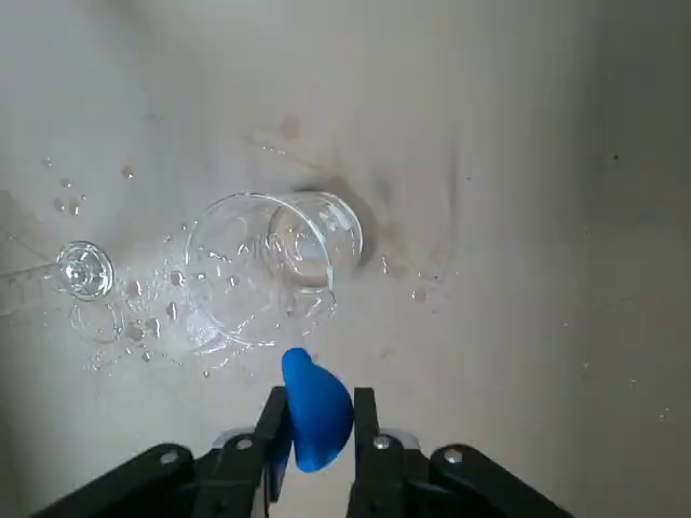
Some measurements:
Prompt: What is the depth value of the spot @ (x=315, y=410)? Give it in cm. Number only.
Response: 14

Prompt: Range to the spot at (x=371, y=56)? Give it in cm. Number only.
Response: 32

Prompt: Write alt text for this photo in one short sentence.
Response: A black gripper holds a blue object near clear glassware on a wet, pale surface.

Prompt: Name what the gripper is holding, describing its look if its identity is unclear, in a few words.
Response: A smooth, rounded blue object

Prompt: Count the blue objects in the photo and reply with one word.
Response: One

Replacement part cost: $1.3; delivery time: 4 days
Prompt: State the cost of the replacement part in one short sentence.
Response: The replacement part costs $1.3.

